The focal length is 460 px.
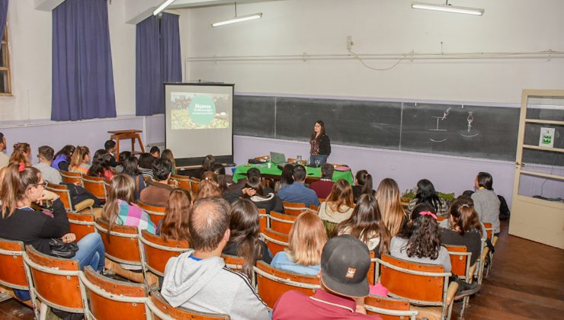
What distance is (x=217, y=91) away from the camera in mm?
10555

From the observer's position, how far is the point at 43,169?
19.9 feet

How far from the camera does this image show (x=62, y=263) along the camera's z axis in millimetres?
2832

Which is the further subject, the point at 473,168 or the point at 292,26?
the point at 292,26

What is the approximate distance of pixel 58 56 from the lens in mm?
8750

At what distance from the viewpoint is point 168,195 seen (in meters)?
4.93

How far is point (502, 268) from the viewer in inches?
228

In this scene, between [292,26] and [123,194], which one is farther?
[292,26]

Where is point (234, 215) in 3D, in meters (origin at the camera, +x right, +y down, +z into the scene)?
(-0.32, 0.38, 3.12)

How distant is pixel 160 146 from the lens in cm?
1130

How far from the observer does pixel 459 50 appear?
325 inches

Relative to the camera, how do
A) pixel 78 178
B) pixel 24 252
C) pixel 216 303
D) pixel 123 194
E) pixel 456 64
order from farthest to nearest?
pixel 456 64
pixel 78 178
pixel 123 194
pixel 24 252
pixel 216 303

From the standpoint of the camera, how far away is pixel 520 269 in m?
5.82

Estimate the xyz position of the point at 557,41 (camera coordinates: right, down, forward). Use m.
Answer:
(4.44, -1.91, 7.39)

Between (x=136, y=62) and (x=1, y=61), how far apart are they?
2.88m

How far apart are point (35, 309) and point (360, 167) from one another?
721 centimetres

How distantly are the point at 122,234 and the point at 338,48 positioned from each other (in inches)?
273

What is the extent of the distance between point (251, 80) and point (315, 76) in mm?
1686

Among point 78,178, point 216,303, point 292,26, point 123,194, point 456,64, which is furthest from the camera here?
point 292,26

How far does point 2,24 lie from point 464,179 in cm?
853

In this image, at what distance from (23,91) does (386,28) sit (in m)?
6.90

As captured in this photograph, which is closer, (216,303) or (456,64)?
(216,303)

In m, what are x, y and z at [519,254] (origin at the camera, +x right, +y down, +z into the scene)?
(3.33, 1.32, 6.43)
